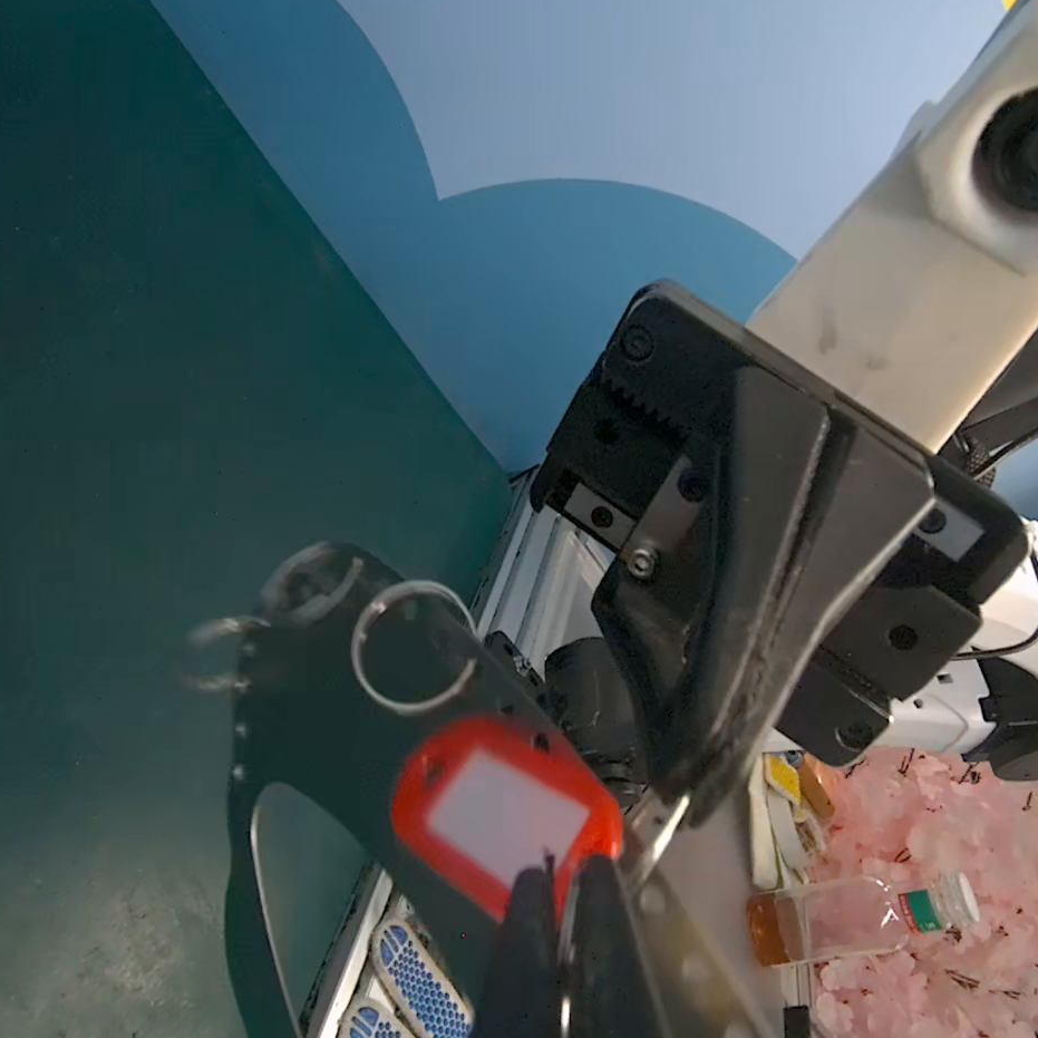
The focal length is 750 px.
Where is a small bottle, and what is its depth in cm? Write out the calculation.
Position in the image: (837, 918)
Opposite edges: (751, 933), (975, 897)
Apparent span = sqrt((975 - 751)^2 + (933 - 897)^2) = 227 px
Actual span: about 21.2 cm
Distance from the camera = focal length * actual span / apparent span = 750 * 21.2 / 227 = 70.0 cm
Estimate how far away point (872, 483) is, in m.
0.145
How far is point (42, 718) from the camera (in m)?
0.317
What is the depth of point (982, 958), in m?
0.863
